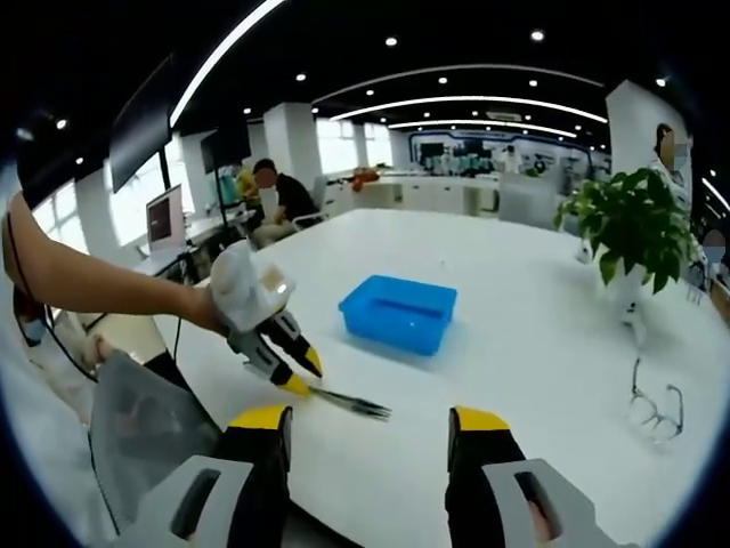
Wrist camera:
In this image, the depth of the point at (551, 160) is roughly 344.2 centimetres.
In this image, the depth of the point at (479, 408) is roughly 24.7 centimetres.
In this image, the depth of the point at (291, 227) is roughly 200.5 centimetres.
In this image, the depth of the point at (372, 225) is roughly 97.9 centimetres.
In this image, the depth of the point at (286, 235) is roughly 198.1 centimetres.
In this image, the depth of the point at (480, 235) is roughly 77.0 centimetres.
